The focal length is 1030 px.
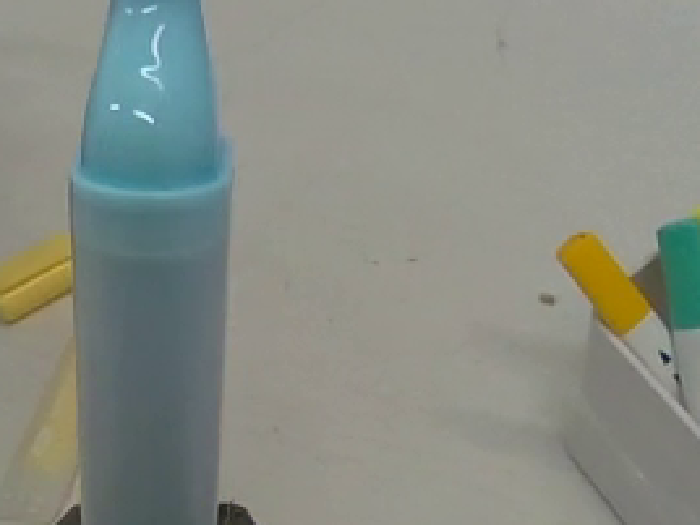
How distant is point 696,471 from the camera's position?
294mm

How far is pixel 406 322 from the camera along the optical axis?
1.343ft

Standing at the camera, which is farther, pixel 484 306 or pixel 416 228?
pixel 416 228

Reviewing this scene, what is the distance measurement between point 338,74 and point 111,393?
1.429 feet

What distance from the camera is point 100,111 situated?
0.086 m

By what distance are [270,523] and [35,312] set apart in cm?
14.4

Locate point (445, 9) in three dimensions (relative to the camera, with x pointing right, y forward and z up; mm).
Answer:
(45, 549, 125)

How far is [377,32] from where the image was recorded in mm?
538

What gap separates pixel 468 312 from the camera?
1.351 feet

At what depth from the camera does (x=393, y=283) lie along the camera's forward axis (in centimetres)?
42.4

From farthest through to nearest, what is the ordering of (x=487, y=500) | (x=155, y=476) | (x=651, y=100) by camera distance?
1. (x=651, y=100)
2. (x=487, y=500)
3. (x=155, y=476)

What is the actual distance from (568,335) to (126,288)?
0.331 meters

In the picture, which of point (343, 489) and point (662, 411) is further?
point (343, 489)

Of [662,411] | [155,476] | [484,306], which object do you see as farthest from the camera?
[484,306]

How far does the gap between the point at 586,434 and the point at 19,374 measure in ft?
0.708

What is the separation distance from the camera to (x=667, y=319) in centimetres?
32.1

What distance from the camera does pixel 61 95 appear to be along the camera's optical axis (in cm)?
51.7

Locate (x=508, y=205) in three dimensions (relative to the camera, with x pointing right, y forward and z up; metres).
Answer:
(0.065, 0.452, 0.023)

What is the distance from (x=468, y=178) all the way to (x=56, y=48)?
0.768 feet

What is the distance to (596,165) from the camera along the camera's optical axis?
46.6cm

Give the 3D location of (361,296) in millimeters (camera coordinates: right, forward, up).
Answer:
(4, 419, -14)

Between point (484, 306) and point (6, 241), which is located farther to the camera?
point (6, 241)

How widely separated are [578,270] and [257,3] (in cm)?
31.1
